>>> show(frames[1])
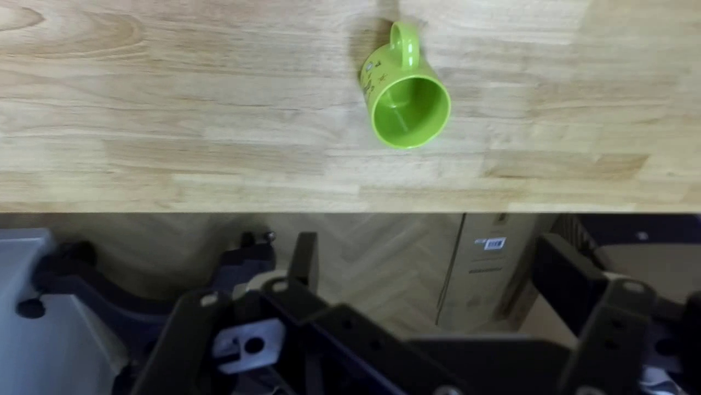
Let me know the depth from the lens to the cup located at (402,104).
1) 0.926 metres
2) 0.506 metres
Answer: 2)
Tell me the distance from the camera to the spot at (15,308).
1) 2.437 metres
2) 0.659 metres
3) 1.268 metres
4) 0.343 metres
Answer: 3)
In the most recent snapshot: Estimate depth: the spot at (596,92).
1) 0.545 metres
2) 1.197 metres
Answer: 1)
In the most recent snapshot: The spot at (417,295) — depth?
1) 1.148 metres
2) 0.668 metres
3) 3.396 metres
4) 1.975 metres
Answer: 4)
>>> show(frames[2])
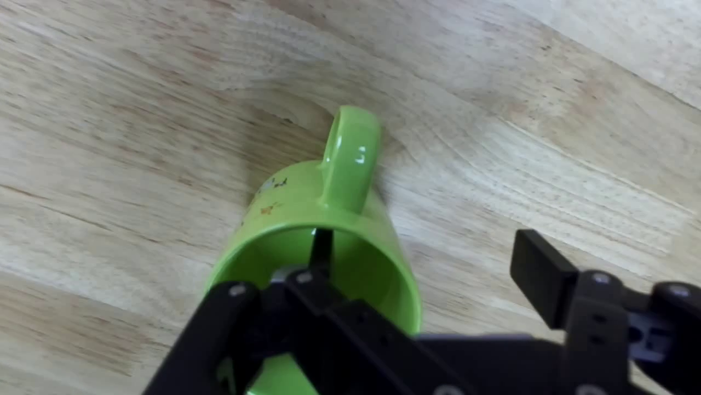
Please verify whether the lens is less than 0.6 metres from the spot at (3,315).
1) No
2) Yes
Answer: 2)
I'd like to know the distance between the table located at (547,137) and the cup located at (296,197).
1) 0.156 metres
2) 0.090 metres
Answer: 1)
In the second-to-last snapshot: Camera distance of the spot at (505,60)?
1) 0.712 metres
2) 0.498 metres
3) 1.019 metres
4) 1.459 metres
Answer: 2)
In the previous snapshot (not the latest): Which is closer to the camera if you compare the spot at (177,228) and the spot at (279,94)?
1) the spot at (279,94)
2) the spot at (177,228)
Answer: 1)
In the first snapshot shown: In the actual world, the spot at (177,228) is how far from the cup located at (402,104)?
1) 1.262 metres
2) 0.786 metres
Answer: 1)
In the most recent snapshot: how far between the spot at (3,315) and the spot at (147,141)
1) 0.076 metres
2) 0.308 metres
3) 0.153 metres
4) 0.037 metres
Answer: 3)
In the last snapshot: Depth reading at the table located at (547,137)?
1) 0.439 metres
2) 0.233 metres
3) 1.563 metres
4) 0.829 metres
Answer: 2)
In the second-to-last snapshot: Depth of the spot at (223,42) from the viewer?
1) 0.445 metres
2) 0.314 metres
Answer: 1)
